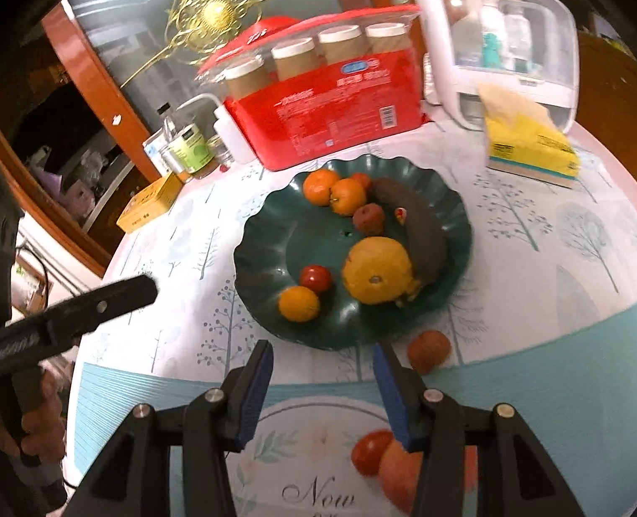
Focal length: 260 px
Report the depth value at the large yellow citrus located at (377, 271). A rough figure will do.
18 centimeters
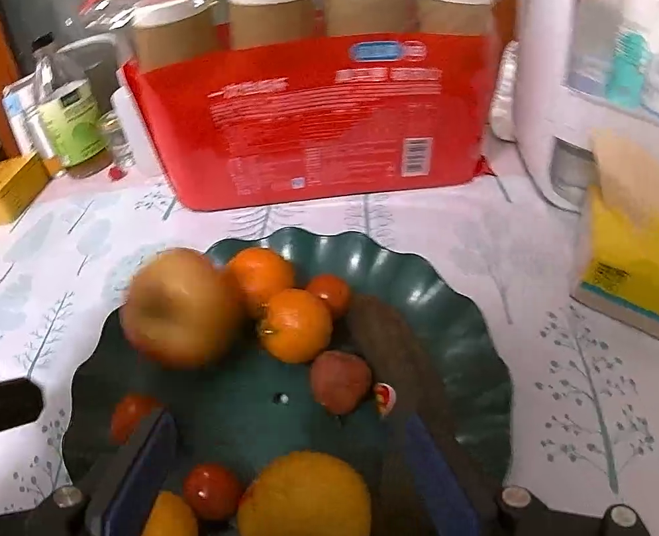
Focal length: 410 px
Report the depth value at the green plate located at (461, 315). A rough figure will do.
22 centimeters
